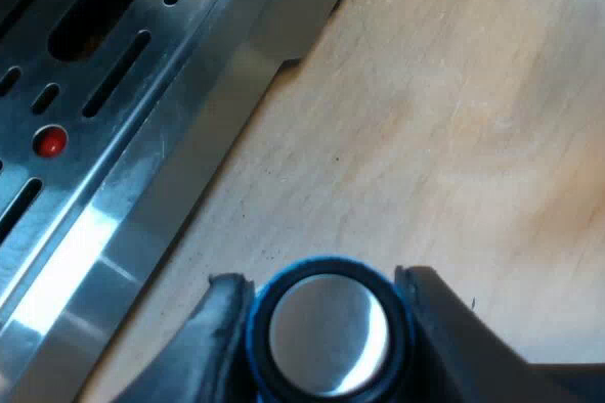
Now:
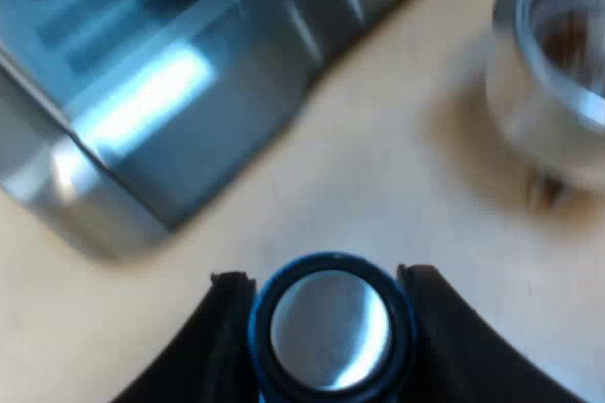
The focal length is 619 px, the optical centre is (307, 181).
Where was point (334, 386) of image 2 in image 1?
moved
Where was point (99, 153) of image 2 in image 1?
out of view
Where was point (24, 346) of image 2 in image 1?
out of view
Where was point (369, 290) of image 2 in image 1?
moved
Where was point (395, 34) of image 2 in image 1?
[151, 324]
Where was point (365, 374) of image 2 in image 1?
moved
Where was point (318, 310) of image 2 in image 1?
moved
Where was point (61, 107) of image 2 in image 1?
out of view
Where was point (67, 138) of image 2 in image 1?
out of view
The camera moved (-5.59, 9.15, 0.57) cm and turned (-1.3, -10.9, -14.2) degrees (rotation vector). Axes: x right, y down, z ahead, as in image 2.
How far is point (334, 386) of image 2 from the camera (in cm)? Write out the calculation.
Match in image 1: it moved, so can't triangulate
Depth ≈ 8.7 cm
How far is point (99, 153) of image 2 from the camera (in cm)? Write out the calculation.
Match in image 1: out of view, so can't triangulate
Depth ≈ 16.1 cm
